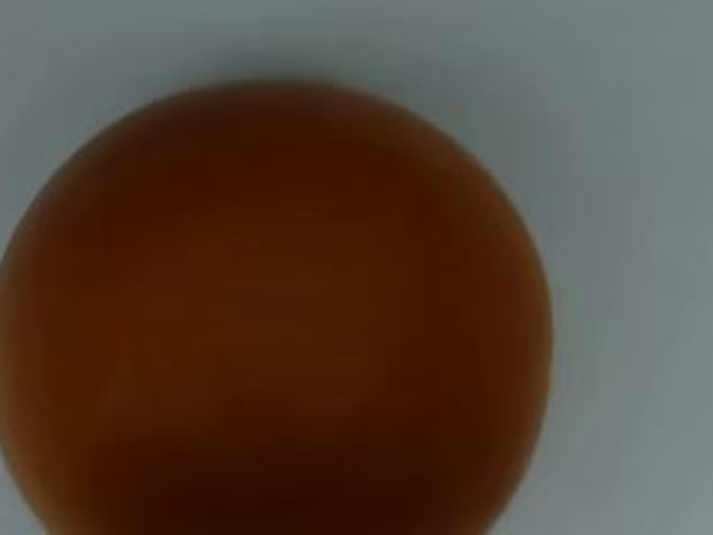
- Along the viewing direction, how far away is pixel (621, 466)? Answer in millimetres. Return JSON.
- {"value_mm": 179}
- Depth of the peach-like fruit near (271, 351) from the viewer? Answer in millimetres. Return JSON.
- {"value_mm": 133}
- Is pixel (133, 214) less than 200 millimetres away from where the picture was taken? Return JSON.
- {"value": true}
